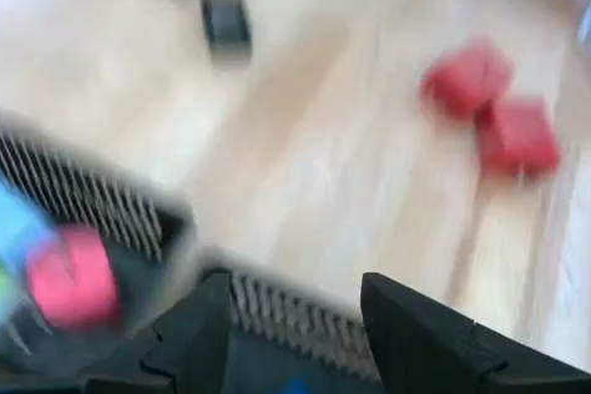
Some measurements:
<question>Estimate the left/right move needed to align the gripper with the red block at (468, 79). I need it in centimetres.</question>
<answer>Maybe 15.4 cm to the right.</answer>
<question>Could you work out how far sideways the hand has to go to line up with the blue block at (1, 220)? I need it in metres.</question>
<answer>Should be 0.132 m to the left.</answer>
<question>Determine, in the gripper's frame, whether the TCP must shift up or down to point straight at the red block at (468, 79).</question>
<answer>Move the gripper up.</answer>
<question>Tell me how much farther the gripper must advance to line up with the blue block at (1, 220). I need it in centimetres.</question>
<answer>The blue block at (1, 220) is 8.3 cm ahead.</answer>
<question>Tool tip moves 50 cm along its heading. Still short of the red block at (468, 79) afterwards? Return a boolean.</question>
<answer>false</answer>
